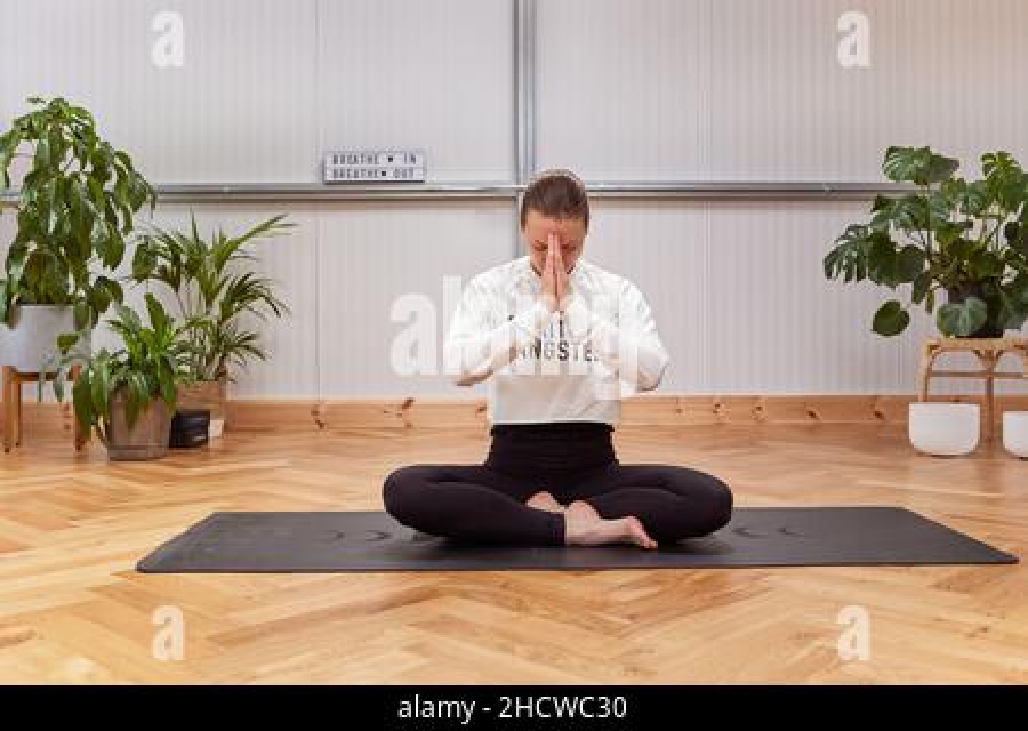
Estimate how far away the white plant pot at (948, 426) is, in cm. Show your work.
Edge pixels: (907, 429), (981, 429)
Real span ≈ 23.9 cm
Span in pixels = 981 - 907 = 74 px
Focal length ≈ 950 px
Distance = focal length · real span / span in pixels = 950 · 23.9 / 74 = 306.8 cm
